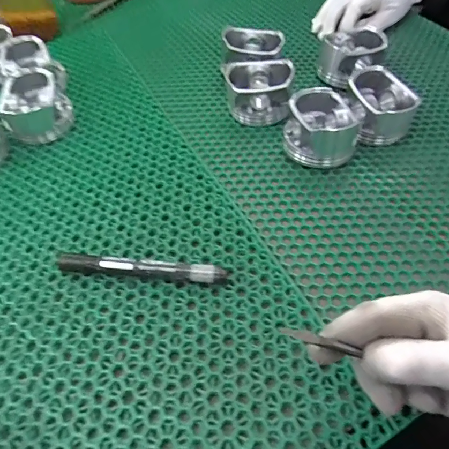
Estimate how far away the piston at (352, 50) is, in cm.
48.0
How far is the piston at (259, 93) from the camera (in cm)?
45.4
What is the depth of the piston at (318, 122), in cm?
40.5
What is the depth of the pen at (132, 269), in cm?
32.6
